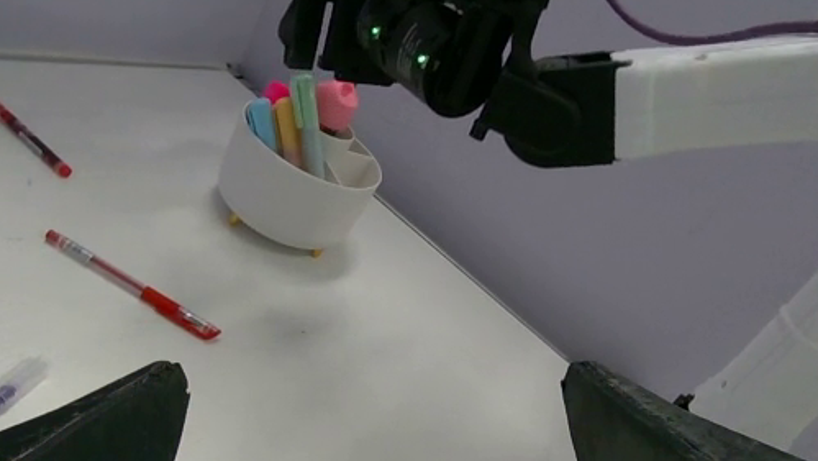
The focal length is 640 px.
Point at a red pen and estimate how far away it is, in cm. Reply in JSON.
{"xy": [166, 305], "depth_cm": 48.6}
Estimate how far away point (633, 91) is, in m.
0.358
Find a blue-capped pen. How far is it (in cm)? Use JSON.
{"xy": [304, 89], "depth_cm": 55.9}
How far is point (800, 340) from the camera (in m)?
0.409
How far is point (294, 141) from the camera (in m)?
0.586
